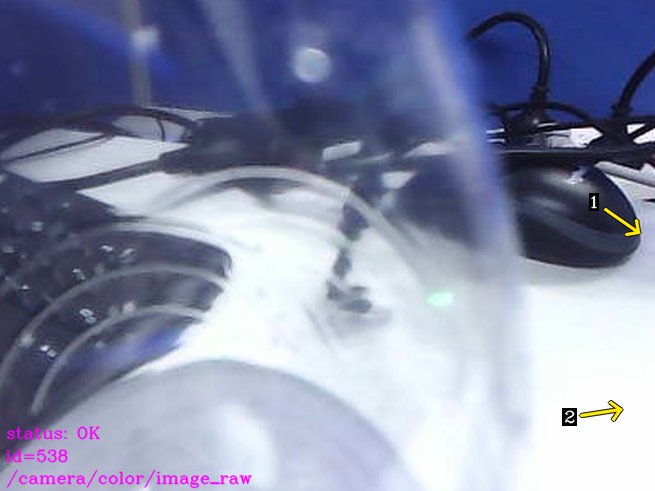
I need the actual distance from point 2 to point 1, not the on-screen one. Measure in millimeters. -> 103
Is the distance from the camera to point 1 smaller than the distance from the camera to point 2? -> No
